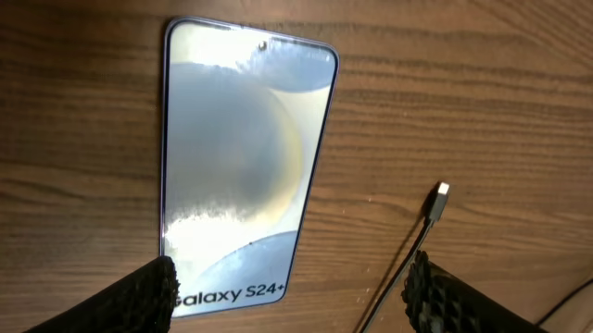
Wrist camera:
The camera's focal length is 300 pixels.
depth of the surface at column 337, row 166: 0.18 metres
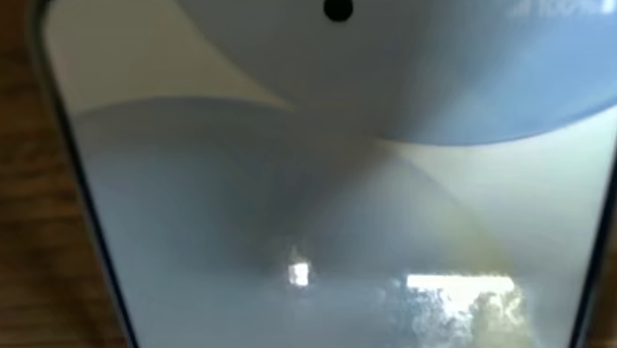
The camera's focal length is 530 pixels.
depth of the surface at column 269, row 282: 0.09 metres
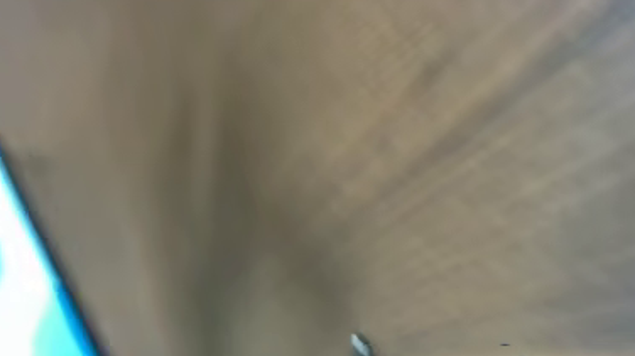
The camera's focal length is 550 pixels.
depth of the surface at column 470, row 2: 0.21 metres
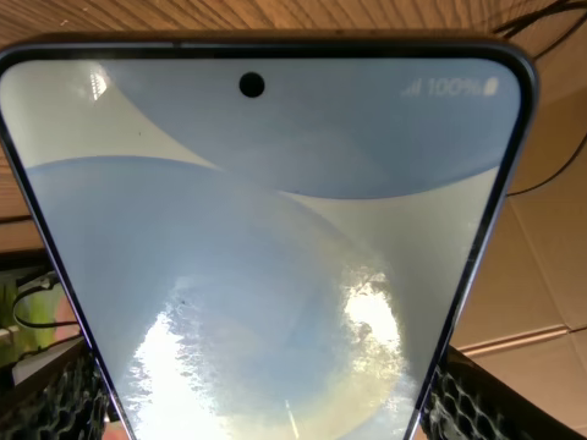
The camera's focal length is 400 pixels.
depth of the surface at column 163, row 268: 0.07 metres
